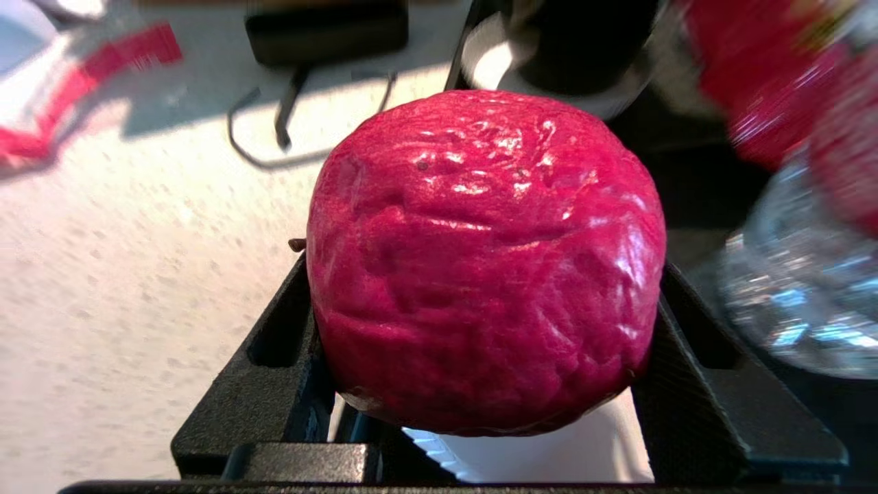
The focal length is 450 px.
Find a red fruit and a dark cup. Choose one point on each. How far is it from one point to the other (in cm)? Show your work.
Red fruit: at (485, 224), depth ≈ 6.8 cm
Dark cup: at (584, 36), depth ≈ 25.8 cm
Gap in the image plane ≈ 14.1 cm
Depth gap = 25.8 - 6.8 = 19.0 cm
Distance = √(gap in the image plane² + depth gap²) = √(14.1² + 19.0²) = 23.7 cm
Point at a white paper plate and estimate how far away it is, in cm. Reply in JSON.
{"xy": [592, 451], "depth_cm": 14.3}
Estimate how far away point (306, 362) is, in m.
0.08
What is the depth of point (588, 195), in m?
0.07
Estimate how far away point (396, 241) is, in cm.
7.0
